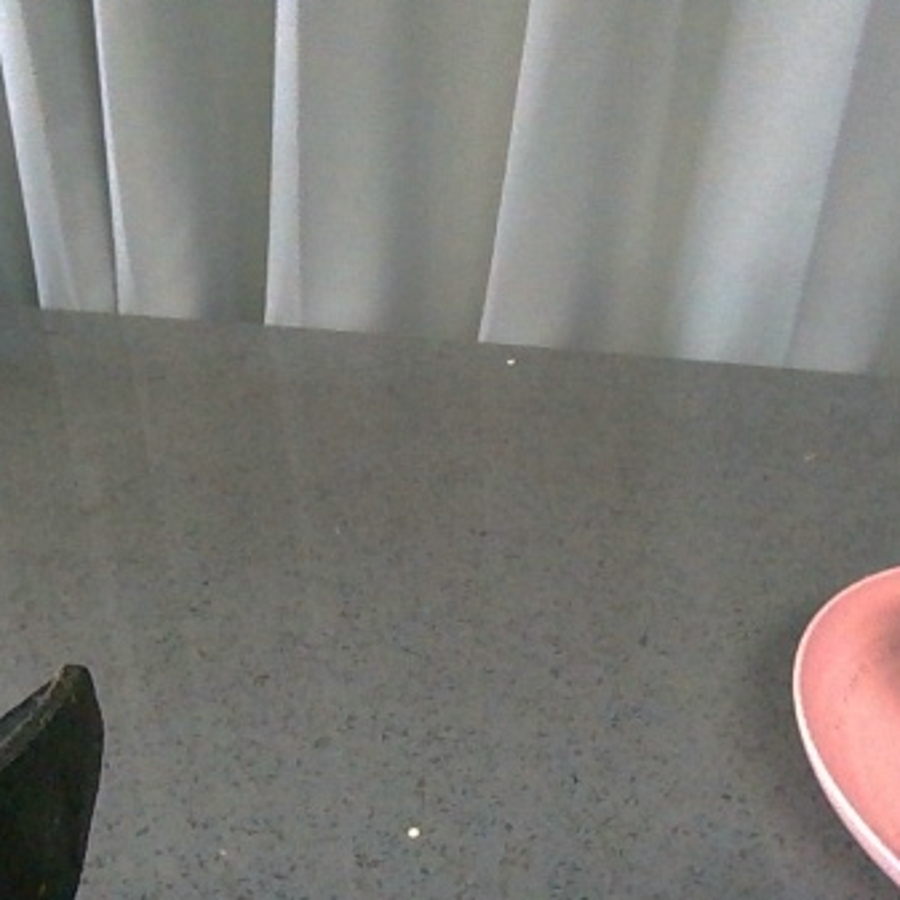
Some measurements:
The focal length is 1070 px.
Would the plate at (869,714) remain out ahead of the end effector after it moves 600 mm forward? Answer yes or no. No.
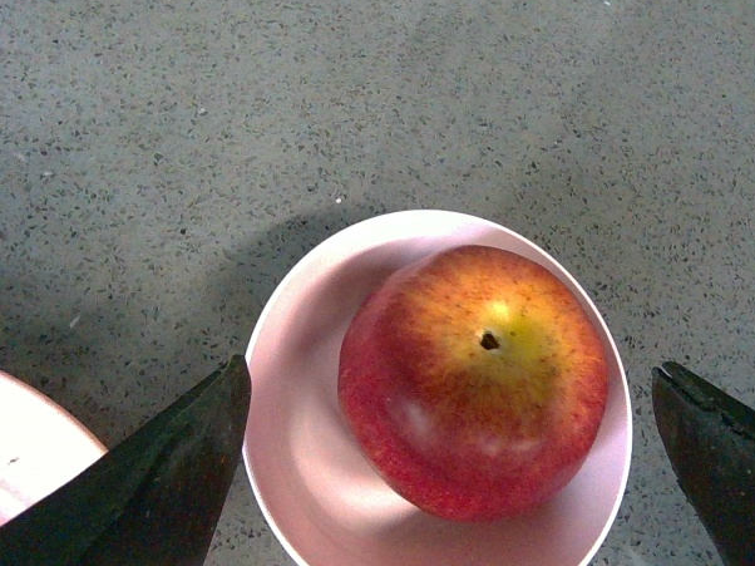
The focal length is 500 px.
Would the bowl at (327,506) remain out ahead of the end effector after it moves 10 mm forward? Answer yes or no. Yes.
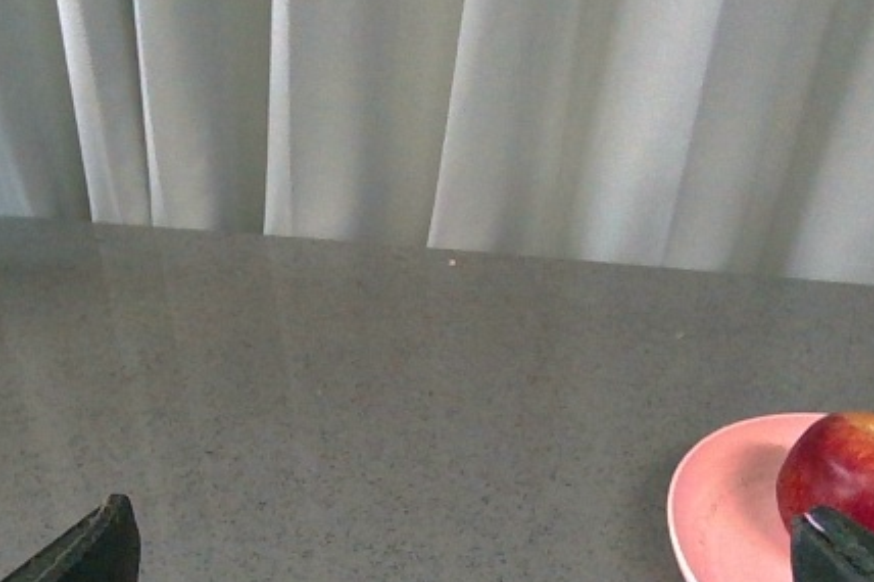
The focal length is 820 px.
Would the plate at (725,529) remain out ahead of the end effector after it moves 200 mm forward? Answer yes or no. Yes.
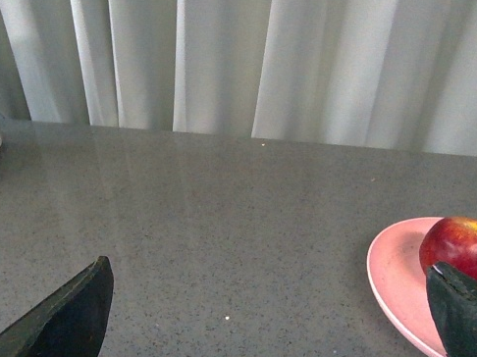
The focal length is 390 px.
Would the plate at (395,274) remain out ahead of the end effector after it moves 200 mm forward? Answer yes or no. Yes.
